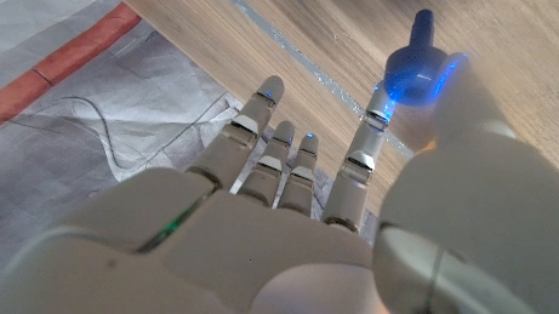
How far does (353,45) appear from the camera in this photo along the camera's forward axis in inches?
8.62

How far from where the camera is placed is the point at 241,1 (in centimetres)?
27.2

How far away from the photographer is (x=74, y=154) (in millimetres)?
454

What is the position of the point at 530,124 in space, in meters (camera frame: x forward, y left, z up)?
(0.167, -0.175, 0.021)

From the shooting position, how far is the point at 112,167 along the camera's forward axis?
460mm

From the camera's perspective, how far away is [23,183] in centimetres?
43.6

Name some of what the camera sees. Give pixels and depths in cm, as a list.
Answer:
- blue peg toy (418, 62): 12.0 cm

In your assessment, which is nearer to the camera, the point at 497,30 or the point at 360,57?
the point at 497,30

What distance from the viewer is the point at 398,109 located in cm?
24.4

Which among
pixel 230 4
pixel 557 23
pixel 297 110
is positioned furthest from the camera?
pixel 297 110

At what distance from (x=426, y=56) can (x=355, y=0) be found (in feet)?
0.29

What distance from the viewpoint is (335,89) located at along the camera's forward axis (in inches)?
11.24

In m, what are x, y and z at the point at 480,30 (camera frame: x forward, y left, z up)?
(0.143, -0.119, 0.069)

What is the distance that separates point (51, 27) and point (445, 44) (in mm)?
565

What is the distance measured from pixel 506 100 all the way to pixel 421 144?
0.332 feet

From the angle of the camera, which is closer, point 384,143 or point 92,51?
point 384,143

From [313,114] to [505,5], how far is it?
0.25 m

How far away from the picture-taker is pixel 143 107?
1.597ft
